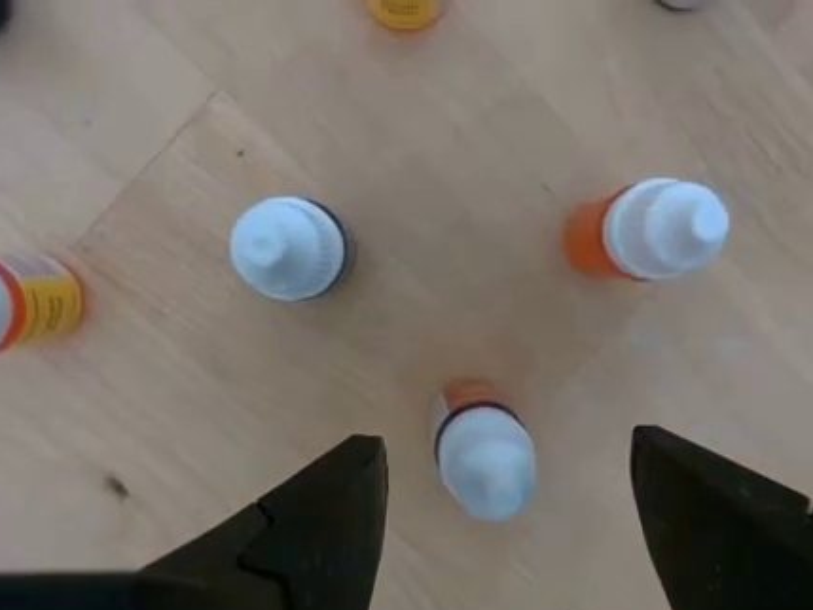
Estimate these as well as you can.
how much distance between gripper fingers and the cap seen at (287, 237)
Answer in inches. Format: JSON
Answer:
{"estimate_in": 2.1}
